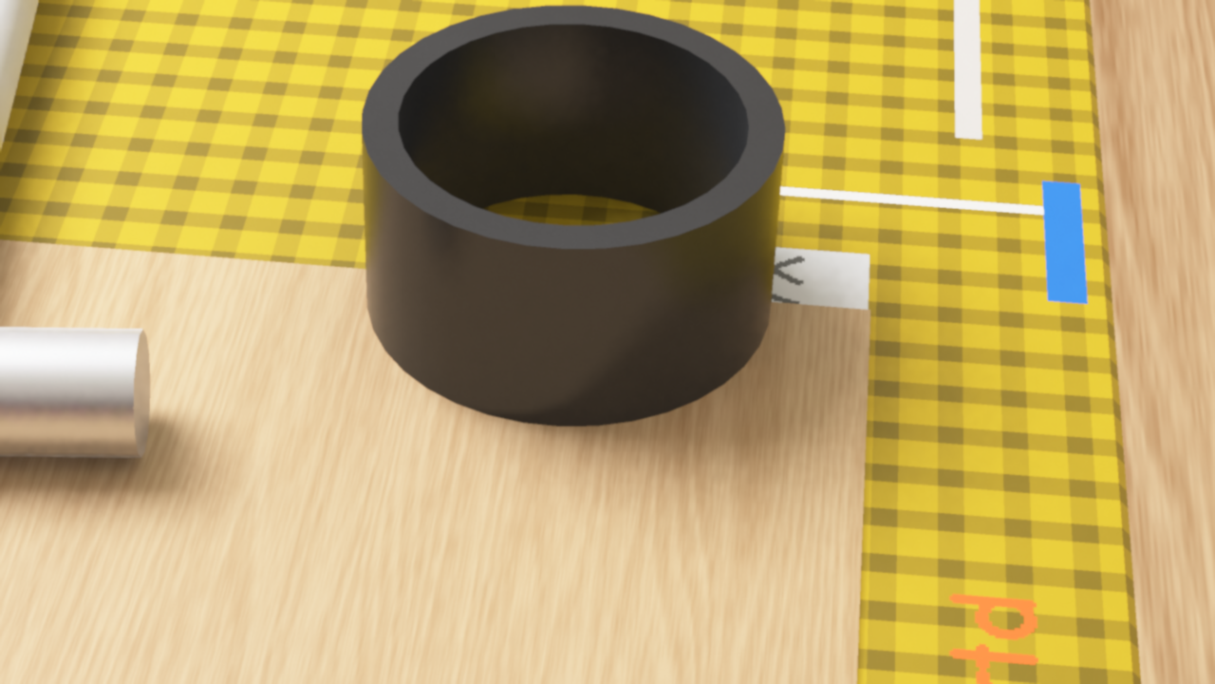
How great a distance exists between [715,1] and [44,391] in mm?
239

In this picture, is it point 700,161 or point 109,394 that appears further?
point 700,161

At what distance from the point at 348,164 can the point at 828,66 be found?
0.417 feet

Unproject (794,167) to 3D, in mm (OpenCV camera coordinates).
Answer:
(45, -42, 699)

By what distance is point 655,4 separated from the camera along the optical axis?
75.4cm

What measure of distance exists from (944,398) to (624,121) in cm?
10.1

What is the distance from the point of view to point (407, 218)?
606mm

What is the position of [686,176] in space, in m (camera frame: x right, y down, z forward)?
(0.018, -0.038, 0.670)

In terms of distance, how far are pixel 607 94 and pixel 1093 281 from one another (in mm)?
120

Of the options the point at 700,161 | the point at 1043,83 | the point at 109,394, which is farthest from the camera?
the point at 1043,83

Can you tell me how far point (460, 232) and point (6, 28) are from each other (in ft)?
0.528

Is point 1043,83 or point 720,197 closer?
point 720,197

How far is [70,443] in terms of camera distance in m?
0.597

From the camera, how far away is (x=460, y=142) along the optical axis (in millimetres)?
665

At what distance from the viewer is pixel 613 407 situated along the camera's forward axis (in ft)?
2.034

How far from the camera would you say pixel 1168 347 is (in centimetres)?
190.4

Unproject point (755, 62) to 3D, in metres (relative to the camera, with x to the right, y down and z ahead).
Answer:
(0.037, -0.071, 0.734)

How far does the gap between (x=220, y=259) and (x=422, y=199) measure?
7.9cm

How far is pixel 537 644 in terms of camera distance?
1.873 ft

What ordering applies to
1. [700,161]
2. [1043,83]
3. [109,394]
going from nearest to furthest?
[109,394] → [700,161] → [1043,83]

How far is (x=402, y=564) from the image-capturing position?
1.927 ft

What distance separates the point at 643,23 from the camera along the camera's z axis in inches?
25.88
